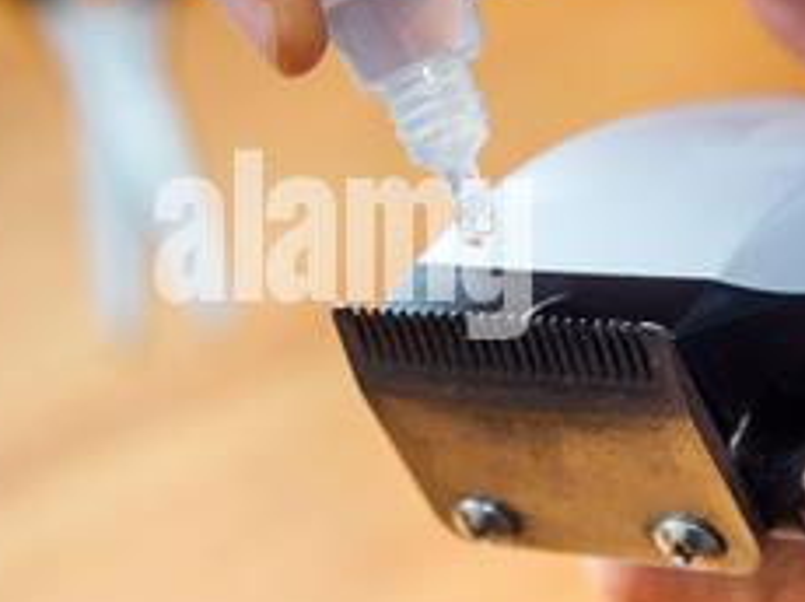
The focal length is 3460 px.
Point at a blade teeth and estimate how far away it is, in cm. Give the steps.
Location: (502, 351)
Edges: (341, 330), (652, 358)
Size in the image = sqrt((652 - 341)**2 + (358 - 330)**2) = 312 px
True size ~ 4.1 cm
Depth = focal length * true size / size in the image = 3460 * 4.1 / 312 = 45.5 cm
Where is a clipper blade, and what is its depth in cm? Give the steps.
Location: (551, 428)
Edges: (337, 327), (750, 512)
Size in the image = sqrt((750 - 337)**2 + (512 - 327)**2) = 453 px
True size ~ 6.0 cm
Depth = focal length * true size / size in the image = 3460 * 6.0 / 453 = 45.8 cm
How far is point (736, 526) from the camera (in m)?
0.461
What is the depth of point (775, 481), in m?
0.461
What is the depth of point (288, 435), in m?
0.646
